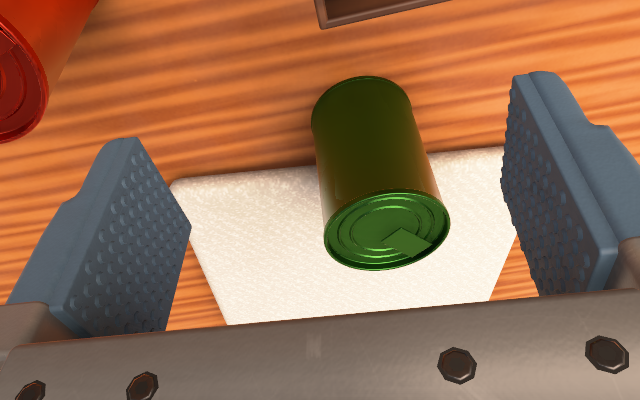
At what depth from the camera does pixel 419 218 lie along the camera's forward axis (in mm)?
225

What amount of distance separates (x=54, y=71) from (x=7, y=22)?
0.084 ft

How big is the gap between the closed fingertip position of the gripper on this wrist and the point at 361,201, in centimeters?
7.9

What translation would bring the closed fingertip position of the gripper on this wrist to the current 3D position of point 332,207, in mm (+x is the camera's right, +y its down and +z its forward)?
(4, 14, 90)

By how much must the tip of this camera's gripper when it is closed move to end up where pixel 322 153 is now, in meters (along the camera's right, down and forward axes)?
(-0.001, -0.014, 0.118)

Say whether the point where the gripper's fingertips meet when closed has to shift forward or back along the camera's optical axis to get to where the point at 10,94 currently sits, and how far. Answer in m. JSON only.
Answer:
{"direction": "forward", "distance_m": 0.027}

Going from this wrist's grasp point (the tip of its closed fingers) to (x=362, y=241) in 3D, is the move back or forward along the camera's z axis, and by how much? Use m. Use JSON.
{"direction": "forward", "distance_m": 0.106}

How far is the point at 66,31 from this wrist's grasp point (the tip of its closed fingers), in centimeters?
11.3

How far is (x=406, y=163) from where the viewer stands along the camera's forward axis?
221 mm

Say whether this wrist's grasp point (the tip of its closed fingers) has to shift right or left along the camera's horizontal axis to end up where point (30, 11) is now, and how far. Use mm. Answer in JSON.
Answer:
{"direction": "left", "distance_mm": 94}

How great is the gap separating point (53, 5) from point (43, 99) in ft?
0.11

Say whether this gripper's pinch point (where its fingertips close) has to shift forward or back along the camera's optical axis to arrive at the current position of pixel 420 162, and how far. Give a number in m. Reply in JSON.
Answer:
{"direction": "forward", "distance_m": 0.097}

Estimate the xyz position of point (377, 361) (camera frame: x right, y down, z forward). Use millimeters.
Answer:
(8, 21, 62)

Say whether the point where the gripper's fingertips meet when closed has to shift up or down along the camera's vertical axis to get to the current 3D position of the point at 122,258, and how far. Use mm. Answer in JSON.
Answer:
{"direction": "down", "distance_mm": 24}

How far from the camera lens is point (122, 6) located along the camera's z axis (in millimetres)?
225

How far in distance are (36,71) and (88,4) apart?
62 mm

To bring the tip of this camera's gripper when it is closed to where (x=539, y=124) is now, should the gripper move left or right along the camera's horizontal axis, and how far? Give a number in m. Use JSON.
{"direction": "right", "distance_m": 0.043}

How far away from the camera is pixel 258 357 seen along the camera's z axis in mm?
66

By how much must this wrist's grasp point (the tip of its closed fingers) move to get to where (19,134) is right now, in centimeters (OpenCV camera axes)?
(-10.7, -1.2, 3.5)

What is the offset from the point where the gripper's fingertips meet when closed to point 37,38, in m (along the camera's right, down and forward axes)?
(-0.092, -0.041, 0.019)
